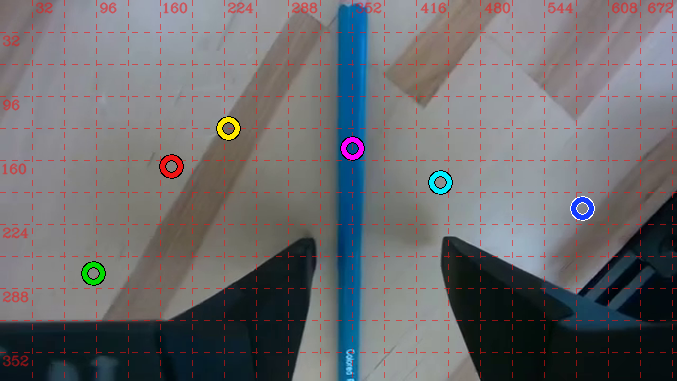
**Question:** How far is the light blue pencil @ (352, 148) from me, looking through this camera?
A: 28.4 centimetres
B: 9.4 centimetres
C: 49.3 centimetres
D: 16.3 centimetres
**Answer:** B

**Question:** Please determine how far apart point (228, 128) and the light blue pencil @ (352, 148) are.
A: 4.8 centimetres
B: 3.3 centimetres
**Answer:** B

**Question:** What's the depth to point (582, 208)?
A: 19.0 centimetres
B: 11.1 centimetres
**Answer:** B

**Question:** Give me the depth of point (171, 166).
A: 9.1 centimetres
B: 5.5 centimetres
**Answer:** A

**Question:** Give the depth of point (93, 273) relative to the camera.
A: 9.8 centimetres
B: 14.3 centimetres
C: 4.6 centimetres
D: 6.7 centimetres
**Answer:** A

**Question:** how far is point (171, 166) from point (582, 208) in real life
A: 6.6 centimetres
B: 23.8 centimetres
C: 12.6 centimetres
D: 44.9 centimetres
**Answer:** C

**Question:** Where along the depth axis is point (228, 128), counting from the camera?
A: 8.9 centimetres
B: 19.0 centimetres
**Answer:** A

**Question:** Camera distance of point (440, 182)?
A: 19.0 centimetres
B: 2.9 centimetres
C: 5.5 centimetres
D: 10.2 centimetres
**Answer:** D

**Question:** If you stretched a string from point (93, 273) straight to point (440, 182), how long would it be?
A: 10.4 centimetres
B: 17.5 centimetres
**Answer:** A

